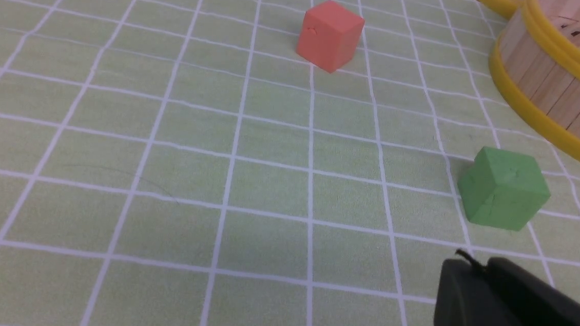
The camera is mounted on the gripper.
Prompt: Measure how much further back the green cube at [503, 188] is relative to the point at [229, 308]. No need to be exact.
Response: The green cube at [503, 188] is more remote from the camera than the point at [229, 308] by 51 mm.

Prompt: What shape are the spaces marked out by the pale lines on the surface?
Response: Four-sided, like squares

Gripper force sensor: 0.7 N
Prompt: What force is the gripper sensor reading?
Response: 0.7 N

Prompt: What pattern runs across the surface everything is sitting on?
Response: A grid of pale lines

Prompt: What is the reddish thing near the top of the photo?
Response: A small cube or block

